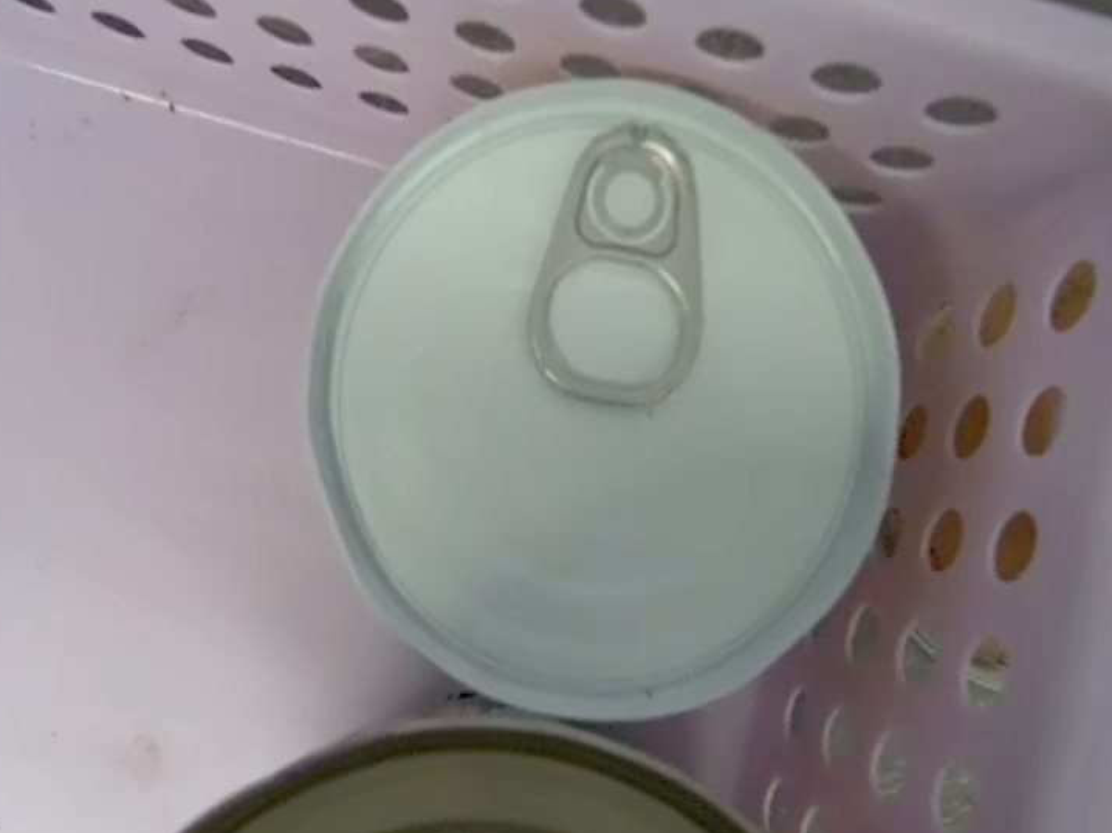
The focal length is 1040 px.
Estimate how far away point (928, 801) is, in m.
0.14
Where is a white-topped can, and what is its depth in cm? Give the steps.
Position in the image: (607, 361)
Edges: (310, 400), (897, 400)
Size in pixels = 897 - 310 = 587 px
Physical size: about 7.3 cm
Distance from the camera = focal length * physical size / size in pixels = 1040 * 7.3 / 587 = 12.9 cm
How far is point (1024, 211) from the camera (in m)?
0.14
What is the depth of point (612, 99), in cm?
13.1
